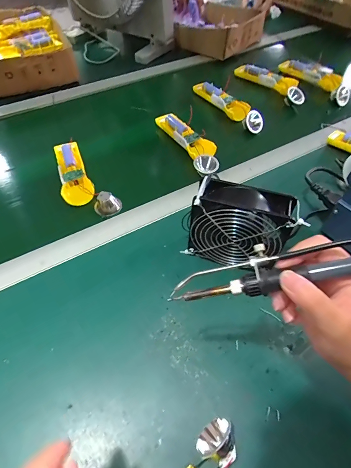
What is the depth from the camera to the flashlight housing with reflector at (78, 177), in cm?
53.5
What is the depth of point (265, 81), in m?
0.735
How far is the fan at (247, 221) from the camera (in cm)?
40.0
